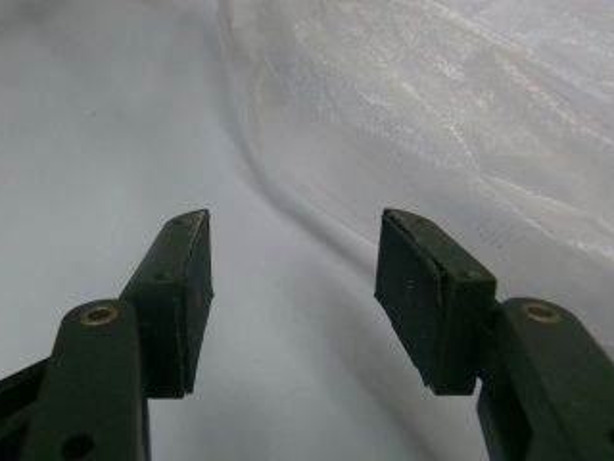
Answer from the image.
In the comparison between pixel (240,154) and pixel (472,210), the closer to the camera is pixel (472,210).
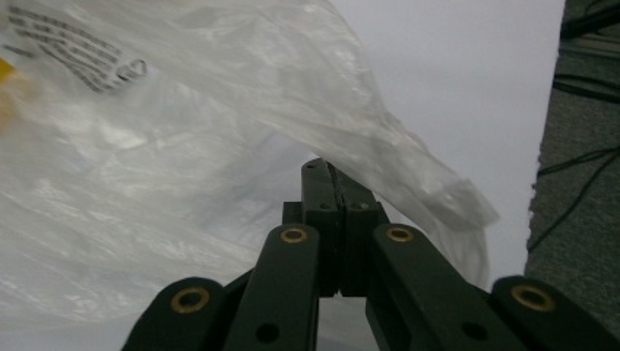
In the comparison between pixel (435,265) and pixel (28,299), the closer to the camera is pixel (435,265).
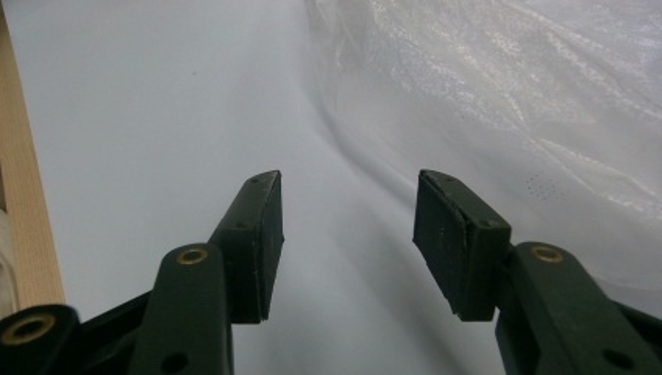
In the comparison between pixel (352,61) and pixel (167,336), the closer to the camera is pixel (167,336).
